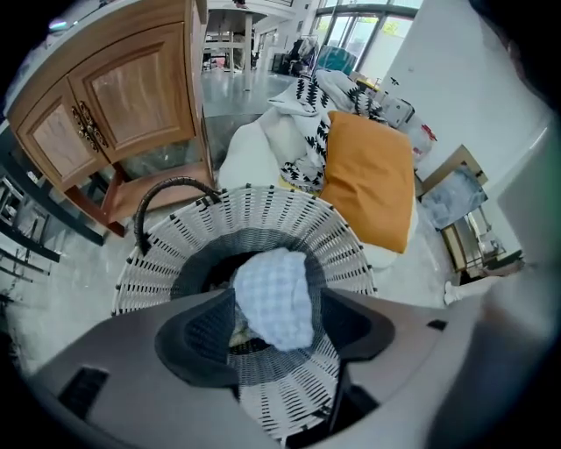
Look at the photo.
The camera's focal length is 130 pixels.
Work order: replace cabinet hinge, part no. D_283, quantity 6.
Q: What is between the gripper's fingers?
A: It is a light checkered cloth.
Q: ok so the basket at pixel (289, 218) and the spot at (343, 219), which one is further away from the camera in this shot
A: basket at pixel (289, 218)
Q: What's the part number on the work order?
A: The part number is D_283.
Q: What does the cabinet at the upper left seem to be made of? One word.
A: Wood
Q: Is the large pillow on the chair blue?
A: No, it's orange.
Q: Along the viewing direction, how far away is the spot at (175, 179) (mm)? Leave out the unit.
A: 127
